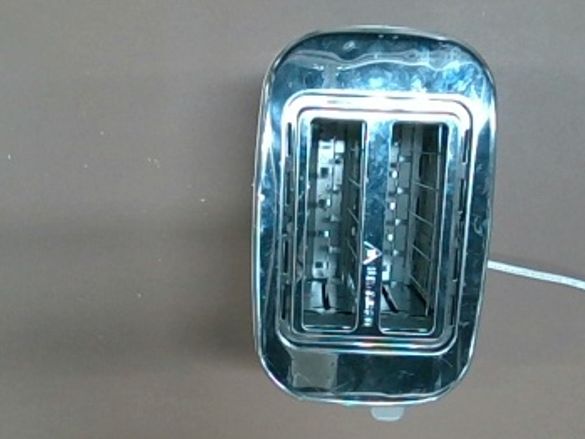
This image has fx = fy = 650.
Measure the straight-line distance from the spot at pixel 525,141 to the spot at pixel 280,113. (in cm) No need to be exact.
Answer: 28 cm.
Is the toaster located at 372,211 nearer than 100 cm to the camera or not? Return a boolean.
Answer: True
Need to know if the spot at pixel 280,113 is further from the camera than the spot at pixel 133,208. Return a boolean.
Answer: False
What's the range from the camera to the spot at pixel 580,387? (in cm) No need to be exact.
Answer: 62 cm.
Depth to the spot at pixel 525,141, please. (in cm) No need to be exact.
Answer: 59 cm.
